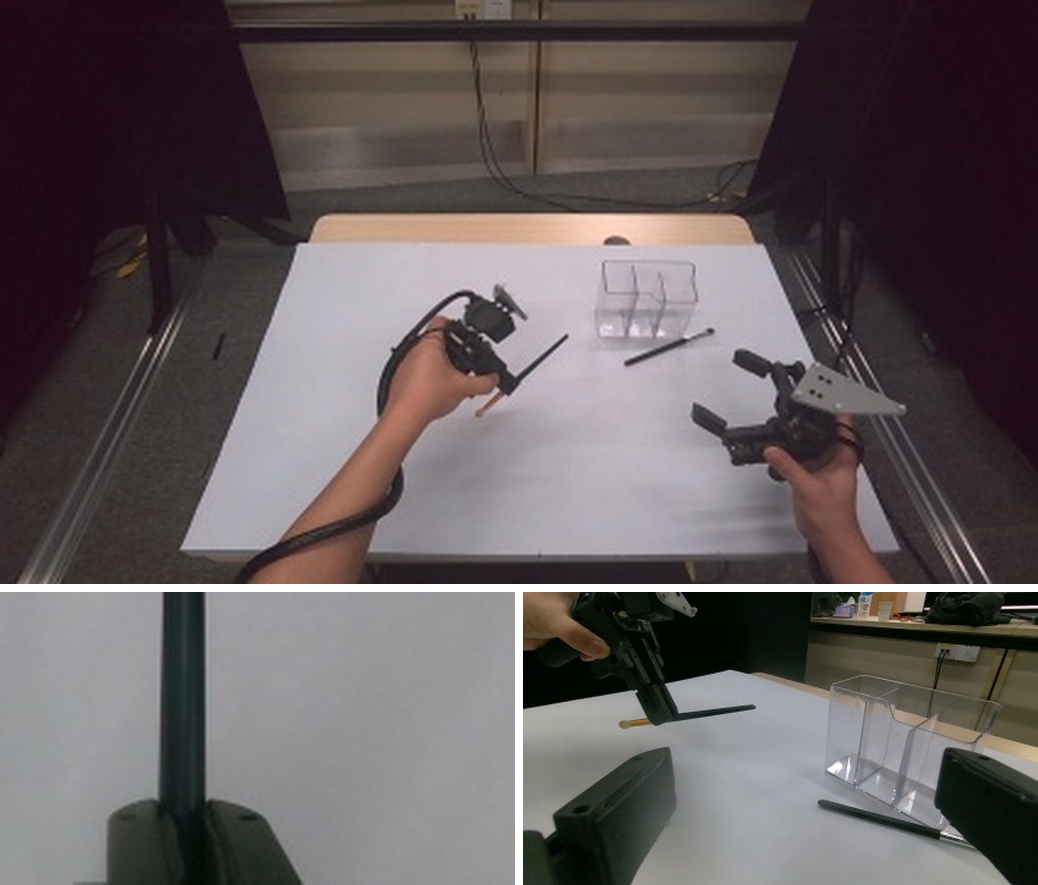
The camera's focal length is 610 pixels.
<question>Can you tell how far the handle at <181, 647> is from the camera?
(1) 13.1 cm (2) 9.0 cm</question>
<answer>2</answer>
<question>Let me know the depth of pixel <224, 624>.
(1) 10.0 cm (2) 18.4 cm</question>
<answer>2</answer>
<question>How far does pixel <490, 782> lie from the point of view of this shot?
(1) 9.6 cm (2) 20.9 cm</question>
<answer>2</answer>
